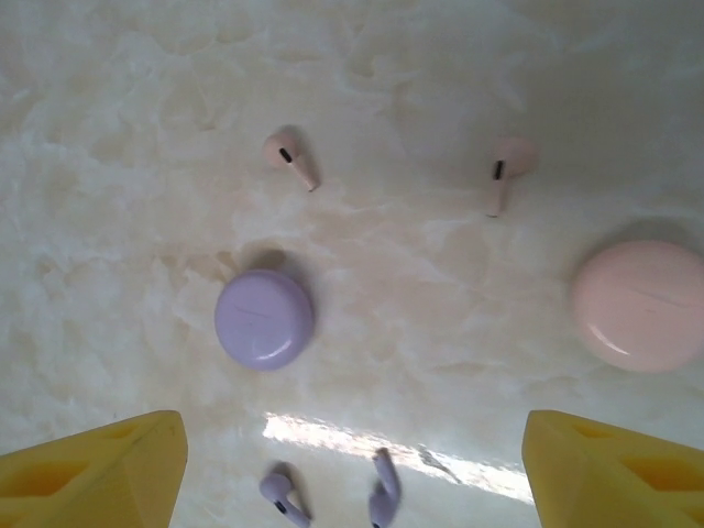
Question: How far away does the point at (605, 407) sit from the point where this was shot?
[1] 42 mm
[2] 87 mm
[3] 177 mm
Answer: 3

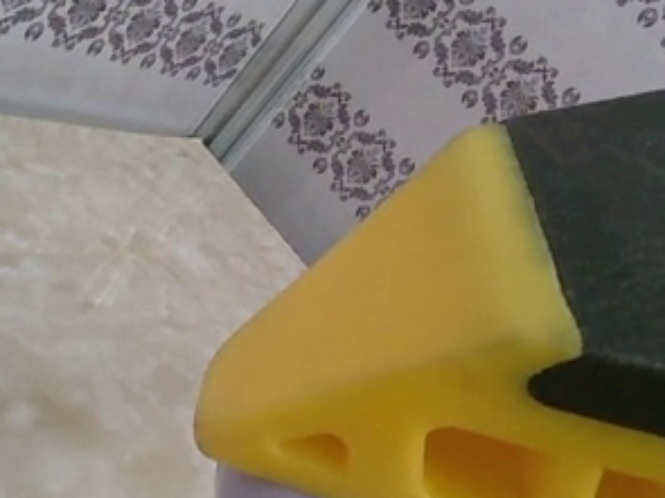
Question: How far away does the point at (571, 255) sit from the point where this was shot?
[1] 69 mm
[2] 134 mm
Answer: 1

